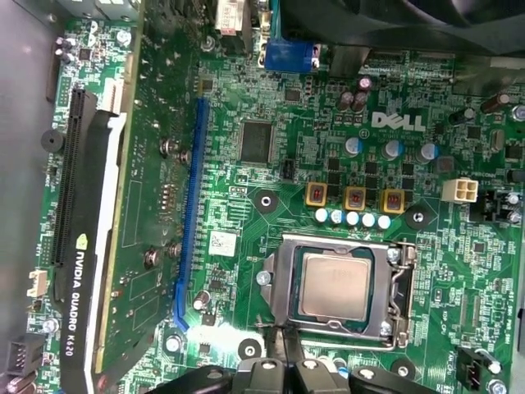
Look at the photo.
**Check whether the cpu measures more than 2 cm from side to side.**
Yes

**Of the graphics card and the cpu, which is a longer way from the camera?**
The cpu is further away.

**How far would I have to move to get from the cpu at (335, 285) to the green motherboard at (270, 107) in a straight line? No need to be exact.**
I get 9 cm.

